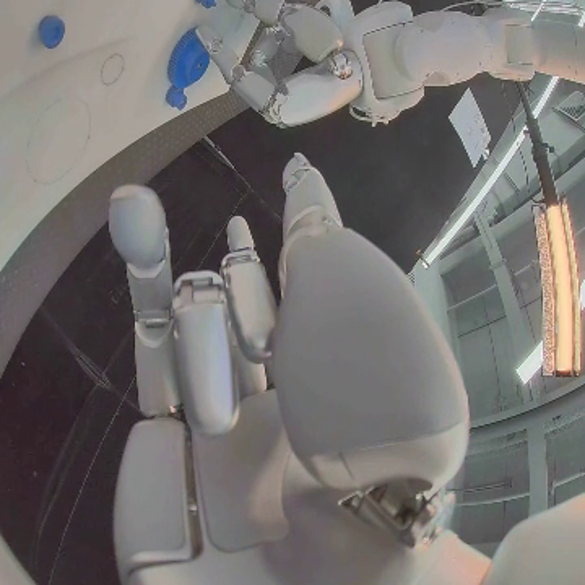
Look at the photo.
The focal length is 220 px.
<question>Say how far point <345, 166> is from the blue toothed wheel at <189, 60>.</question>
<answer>33.4in</answer>
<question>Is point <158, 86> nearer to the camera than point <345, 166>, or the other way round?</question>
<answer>point <158, 86></answer>
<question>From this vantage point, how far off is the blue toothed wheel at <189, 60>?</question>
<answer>6.4in</answer>
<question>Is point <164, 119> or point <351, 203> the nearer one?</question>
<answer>point <164, 119></answer>
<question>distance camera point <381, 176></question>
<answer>35.8in</answer>
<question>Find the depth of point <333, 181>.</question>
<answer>36.2in</answer>
